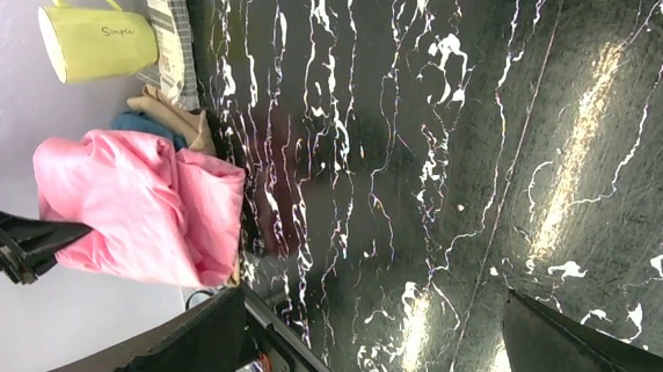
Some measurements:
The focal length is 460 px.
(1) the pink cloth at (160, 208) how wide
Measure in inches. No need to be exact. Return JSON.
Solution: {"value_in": 10}
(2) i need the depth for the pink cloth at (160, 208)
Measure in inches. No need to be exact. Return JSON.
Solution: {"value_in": 21}
